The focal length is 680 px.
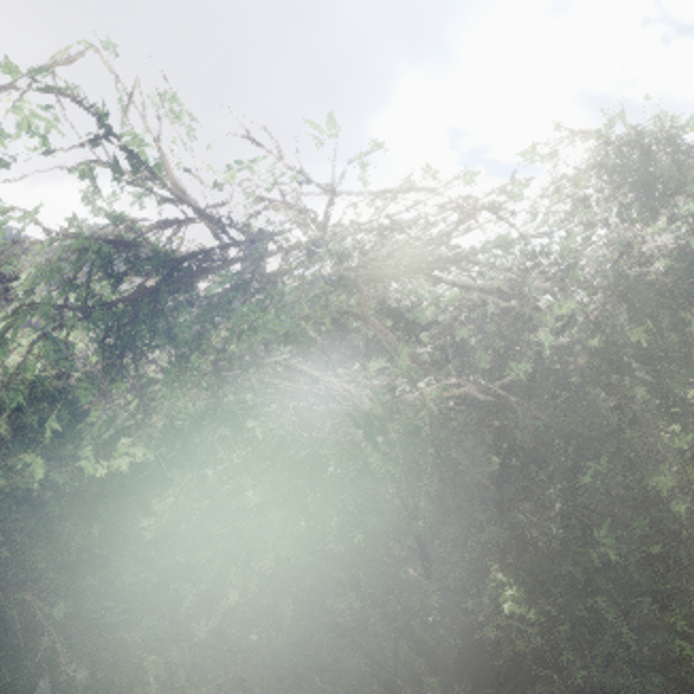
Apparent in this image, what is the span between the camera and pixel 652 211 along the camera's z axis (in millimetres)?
4659

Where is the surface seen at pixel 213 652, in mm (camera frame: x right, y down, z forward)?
(-995, 2295, 5324)

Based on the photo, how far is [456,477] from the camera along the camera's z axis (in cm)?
319

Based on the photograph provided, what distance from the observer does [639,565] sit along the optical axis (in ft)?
15.4

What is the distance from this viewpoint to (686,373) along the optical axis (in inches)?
214

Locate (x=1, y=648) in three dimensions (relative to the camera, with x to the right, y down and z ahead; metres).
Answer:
(-4.39, 3.81, 9.07)

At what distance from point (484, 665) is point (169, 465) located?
12.1 ft

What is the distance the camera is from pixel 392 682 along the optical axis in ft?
21.8

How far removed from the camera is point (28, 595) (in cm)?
494

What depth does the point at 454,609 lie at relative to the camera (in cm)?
482

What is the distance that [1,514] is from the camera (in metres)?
5.61

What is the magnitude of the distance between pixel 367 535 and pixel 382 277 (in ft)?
6.33

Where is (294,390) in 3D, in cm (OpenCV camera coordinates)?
(-25, 20, 332)

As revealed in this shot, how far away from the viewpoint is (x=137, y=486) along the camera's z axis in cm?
607
